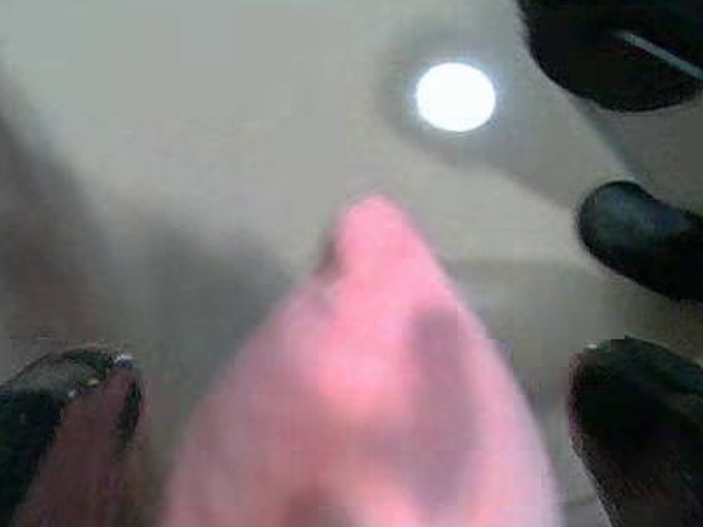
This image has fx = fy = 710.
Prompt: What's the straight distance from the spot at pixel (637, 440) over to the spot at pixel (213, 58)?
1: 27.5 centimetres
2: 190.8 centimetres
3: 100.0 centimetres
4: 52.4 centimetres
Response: 4

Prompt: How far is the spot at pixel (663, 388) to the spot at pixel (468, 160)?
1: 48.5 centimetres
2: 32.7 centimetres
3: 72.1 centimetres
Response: 1

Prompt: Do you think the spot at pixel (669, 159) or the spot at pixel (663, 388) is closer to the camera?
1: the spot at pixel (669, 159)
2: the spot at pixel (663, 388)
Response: 2

